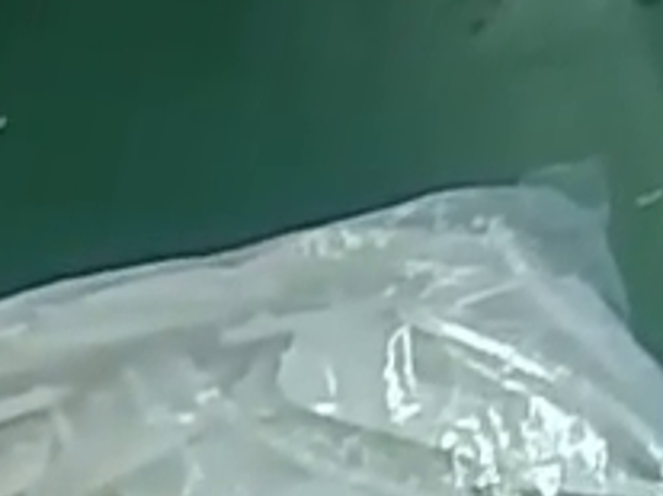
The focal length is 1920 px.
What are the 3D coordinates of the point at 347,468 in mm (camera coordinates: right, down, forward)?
(3, 44, 380)

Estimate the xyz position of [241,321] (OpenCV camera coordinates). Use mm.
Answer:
(-20, 16, 429)

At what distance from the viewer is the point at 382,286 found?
1.426 feet

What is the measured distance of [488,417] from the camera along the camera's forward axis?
391 mm

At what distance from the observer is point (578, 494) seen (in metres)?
0.381

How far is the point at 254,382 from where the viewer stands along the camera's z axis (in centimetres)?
40.2

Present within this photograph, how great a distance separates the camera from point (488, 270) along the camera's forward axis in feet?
1.438

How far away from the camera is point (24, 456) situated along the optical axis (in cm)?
40.0

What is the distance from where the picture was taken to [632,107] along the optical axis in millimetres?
622

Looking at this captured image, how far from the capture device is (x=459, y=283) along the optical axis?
434 mm

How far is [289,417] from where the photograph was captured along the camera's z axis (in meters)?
0.391
